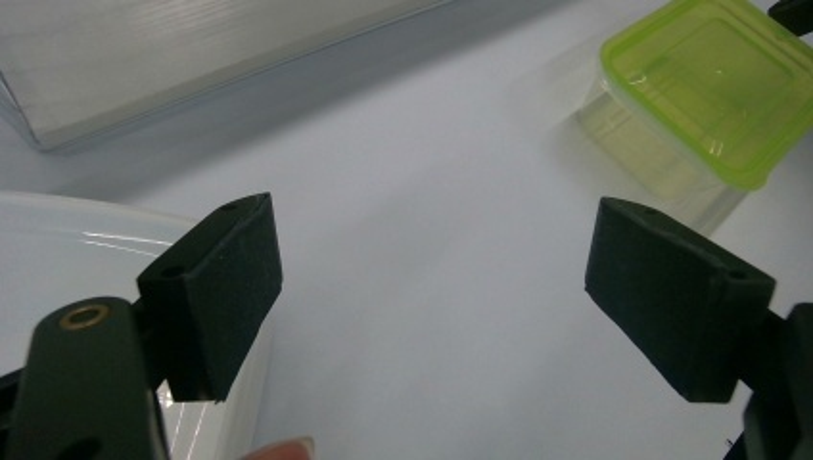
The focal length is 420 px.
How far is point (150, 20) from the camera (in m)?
0.234
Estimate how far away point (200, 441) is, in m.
0.160
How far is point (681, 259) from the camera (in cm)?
7.8
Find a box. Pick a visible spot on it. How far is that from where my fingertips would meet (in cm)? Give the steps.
Where the fingertips would meet: pixel (444, 254), depth ≈ 11.2 cm
Box: pixel (714, 87), depth ≈ 24.4 cm
Forward = object depth − fingertip depth = 24.4 − 11.2 = 13.2 cm
Right of the fingertips ≈ 17.3 cm
Down from the fingertips ≈ -9.1 cm
Total distance = √(forward² + right² + down²) = √(13.2² + 17.3² + (-9.1)²) = 23.6 cm
